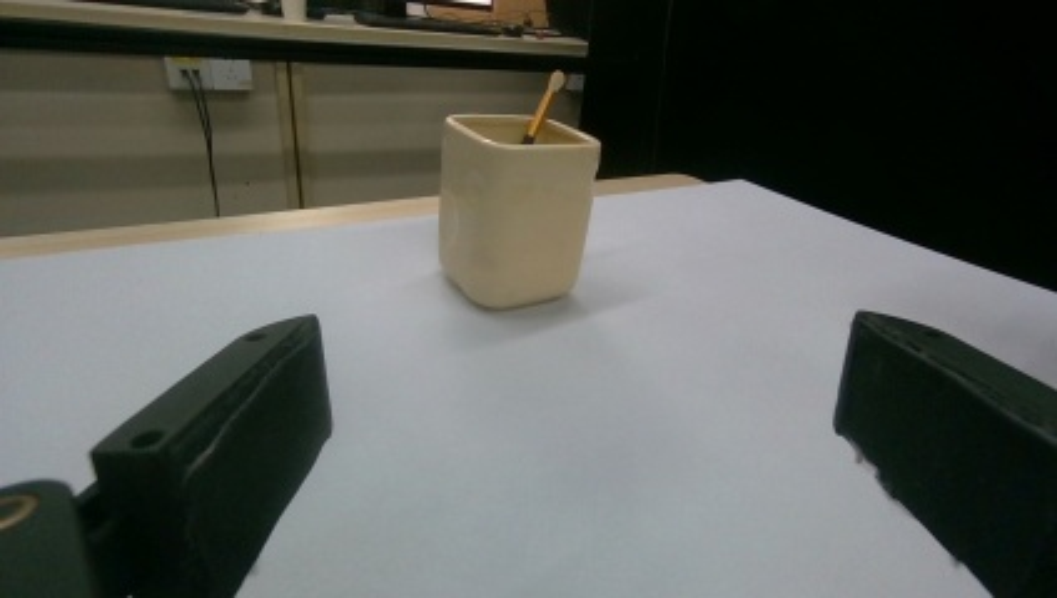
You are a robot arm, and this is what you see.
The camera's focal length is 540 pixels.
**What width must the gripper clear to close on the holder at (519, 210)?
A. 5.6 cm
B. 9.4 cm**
B. 9.4 cm

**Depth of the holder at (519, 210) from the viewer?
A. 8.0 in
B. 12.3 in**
B. 12.3 in

